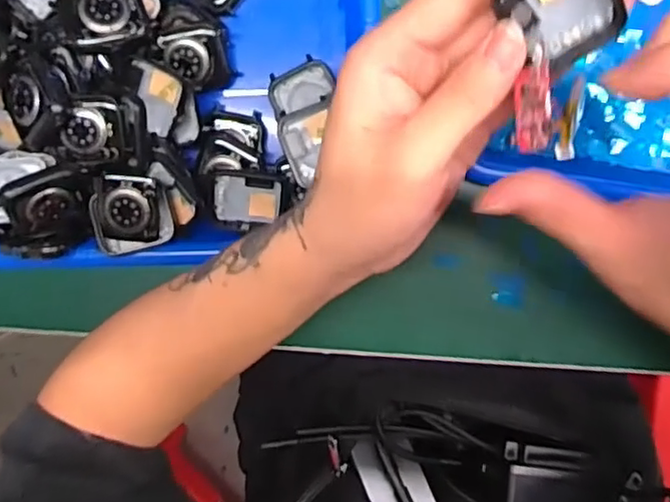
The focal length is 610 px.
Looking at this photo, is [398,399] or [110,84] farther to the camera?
[398,399]

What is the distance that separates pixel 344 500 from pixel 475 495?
100 millimetres

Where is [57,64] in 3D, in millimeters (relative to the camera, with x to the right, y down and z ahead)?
(-145, -97, 322)

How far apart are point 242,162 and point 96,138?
0.077 meters

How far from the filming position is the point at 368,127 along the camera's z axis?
9.14 inches

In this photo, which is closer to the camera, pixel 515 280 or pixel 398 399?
pixel 515 280

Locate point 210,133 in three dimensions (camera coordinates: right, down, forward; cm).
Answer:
(-6.9, -6.5, 34.2)

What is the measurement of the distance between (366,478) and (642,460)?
0.235 m

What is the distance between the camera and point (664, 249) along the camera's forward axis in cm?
21.4

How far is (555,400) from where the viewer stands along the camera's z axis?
459mm

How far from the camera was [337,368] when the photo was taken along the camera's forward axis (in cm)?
48.1

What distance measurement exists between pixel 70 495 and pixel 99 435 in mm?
33

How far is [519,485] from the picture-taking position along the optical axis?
1.331 feet

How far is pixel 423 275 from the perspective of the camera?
0.368 metres

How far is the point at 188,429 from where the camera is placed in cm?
115.6

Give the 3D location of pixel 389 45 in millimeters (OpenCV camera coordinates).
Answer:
(20, -76, 227)

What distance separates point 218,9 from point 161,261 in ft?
0.478

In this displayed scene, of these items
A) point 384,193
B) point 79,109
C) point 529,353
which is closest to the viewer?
point 384,193

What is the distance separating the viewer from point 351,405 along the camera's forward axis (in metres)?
0.459

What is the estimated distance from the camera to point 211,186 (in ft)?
1.119

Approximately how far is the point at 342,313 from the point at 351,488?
0.169m

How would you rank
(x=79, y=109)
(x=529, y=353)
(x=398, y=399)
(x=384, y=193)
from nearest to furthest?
(x=384, y=193)
(x=79, y=109)
(x=529, y=353)
(x=398, y=399)

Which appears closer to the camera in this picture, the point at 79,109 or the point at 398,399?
the point at 79,109
